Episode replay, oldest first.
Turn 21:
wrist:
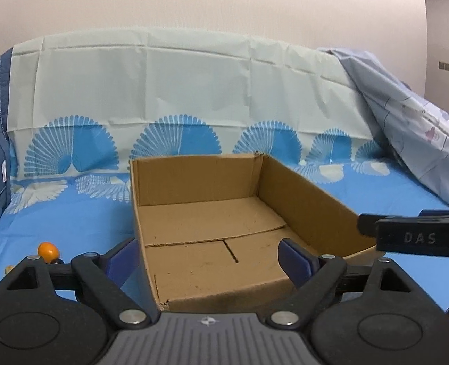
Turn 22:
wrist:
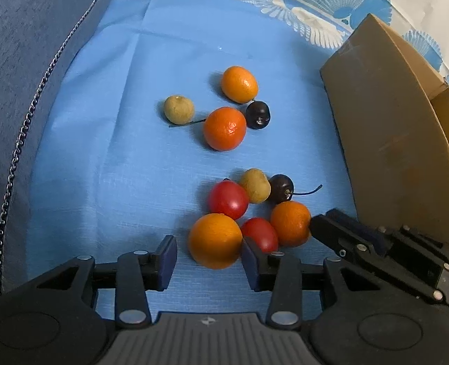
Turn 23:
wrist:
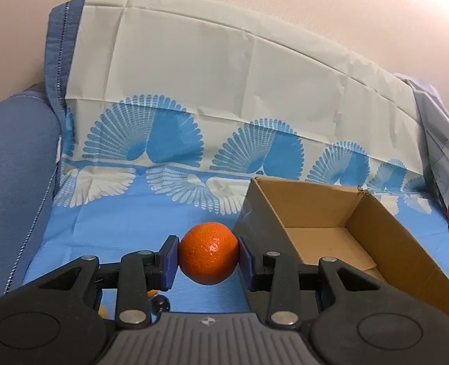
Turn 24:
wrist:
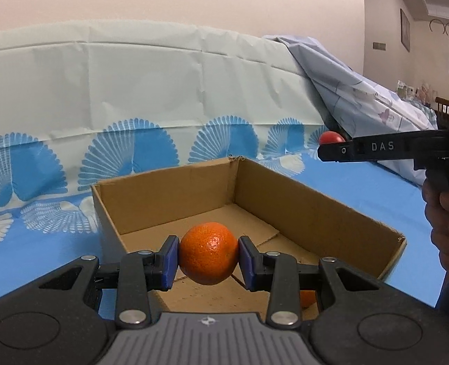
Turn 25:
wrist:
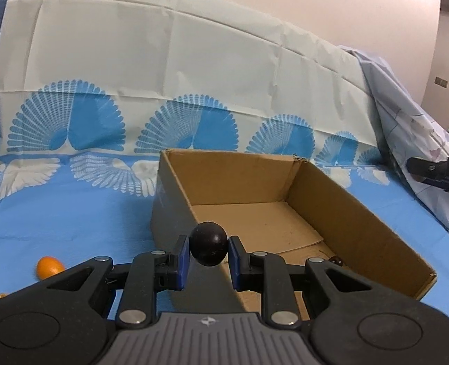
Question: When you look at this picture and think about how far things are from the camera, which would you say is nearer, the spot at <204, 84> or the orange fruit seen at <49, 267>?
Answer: The orange fruit seen at <49, 267>

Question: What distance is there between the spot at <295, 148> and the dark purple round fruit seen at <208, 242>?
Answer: ~706 mm

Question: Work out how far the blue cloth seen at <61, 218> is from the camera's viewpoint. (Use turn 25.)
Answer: ~353 mm

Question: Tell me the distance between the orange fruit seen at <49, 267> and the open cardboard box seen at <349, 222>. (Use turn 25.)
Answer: ~446 mm

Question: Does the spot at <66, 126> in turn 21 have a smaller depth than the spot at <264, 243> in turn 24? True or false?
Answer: False

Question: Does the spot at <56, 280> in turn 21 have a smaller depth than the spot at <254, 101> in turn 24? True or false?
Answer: True

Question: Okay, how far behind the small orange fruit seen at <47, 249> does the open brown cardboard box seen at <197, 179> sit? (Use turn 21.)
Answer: ~181 mm

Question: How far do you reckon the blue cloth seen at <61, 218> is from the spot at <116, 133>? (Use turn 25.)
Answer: ~240 mm

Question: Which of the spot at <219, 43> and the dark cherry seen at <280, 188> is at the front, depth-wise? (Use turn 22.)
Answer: The dark cherry seen at <280, 188>

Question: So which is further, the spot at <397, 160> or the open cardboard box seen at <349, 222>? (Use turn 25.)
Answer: The spot at <397, 160>

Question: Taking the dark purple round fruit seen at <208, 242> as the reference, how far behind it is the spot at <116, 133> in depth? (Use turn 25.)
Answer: ~385 mm

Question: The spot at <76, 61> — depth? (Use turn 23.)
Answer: ~441 mm

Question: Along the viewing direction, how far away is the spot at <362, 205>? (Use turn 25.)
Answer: ~375 mm

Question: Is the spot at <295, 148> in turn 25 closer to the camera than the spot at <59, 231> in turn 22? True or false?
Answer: False

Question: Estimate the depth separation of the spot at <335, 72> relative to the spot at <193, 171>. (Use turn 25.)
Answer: ~385 mm

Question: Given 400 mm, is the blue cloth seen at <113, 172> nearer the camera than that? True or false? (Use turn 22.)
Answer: True

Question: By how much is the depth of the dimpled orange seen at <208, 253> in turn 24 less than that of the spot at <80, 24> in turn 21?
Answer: 494 mm

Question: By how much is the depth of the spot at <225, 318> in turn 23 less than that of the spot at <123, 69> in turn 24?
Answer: 481 mm

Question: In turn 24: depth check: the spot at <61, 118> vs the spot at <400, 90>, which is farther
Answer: The spot at <400, 90>

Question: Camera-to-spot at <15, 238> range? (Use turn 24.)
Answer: ~370 mm

